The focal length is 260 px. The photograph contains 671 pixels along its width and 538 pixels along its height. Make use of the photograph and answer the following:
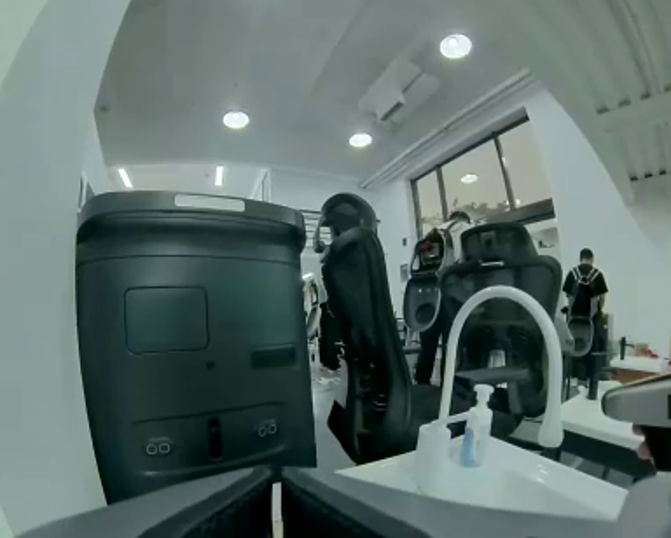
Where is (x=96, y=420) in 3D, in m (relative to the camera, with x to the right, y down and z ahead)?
(-0.432, 0.261, 0.302)

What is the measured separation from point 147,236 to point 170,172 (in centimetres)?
623.5

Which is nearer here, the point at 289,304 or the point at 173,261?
the point at 173,261

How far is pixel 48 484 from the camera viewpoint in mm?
113

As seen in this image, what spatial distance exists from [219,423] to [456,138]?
654.6 cm

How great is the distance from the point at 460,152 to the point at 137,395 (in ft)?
23.477

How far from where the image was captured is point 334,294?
988 millimetres

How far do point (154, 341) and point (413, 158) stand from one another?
7.008 m

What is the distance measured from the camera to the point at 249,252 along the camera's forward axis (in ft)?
1.818

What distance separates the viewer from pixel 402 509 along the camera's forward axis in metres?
0.056

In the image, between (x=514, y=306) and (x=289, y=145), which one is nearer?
(x=514, y=306)

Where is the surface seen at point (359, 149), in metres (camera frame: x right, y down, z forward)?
(0.637, -2.941, 6.605)

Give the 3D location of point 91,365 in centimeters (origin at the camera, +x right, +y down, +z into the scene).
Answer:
(-44.0, 15.8, 32.8)

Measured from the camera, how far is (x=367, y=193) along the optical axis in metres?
7.410

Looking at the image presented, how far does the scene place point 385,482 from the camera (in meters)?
0.374

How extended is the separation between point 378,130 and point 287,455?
22.674ft

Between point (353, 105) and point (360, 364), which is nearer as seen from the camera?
point (360, 364)

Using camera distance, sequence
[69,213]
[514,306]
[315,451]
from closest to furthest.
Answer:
[69,213] < [315,451] < [514,306]

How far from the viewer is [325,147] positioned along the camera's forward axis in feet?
20.749

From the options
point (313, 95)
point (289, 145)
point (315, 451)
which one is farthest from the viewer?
point (289, 145)

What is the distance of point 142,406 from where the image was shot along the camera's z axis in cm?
35.5

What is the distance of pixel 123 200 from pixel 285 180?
22.060 ft

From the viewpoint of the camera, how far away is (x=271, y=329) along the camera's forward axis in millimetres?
553
